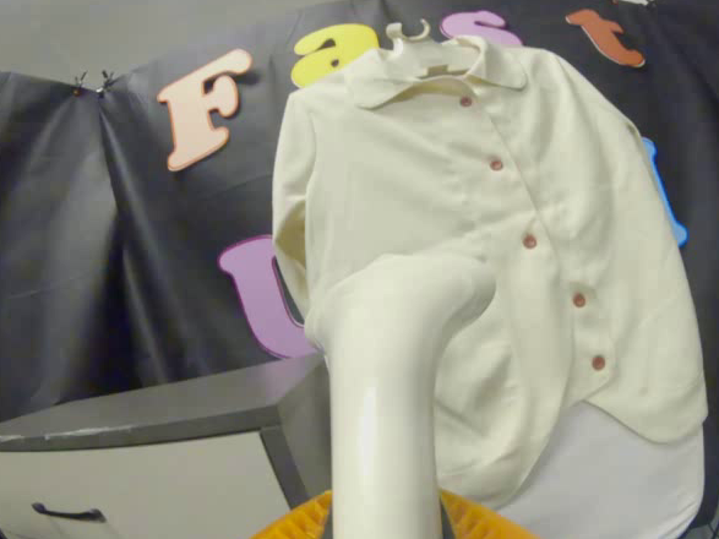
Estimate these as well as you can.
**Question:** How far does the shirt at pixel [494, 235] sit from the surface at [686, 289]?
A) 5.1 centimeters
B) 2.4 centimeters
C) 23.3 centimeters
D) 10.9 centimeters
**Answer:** C

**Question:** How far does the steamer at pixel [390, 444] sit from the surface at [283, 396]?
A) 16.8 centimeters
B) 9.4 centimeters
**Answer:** A

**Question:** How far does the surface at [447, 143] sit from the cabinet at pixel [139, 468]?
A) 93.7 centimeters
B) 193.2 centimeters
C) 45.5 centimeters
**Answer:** C

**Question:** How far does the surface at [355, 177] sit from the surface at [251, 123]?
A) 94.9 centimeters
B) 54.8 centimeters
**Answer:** B

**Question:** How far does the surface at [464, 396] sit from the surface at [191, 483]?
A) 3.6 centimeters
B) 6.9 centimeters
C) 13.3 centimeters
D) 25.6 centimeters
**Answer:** D

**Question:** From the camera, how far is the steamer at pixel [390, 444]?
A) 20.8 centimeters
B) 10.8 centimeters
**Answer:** B

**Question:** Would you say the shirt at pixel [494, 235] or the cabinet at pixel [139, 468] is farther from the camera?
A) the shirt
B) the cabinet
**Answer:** A

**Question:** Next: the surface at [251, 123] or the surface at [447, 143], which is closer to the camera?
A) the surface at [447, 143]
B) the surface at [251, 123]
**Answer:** A

